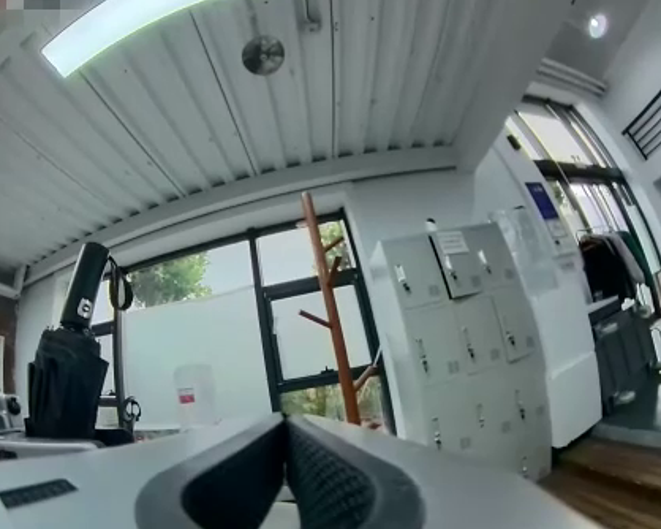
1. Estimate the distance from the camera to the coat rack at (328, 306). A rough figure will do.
62 centimeters, roughly.
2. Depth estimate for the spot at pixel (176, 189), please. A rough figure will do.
Roughly 197 centimeters.
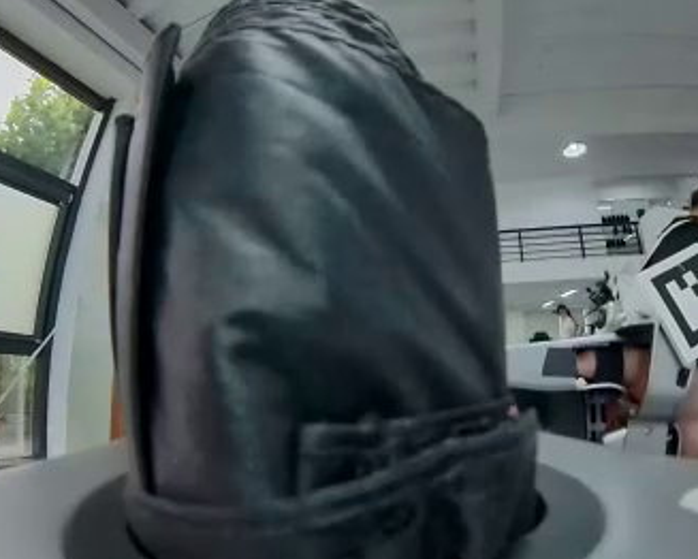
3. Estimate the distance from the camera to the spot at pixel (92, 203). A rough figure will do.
144 centimeters, roughly.
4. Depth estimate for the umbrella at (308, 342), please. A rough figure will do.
Roughly 6 centimeters.
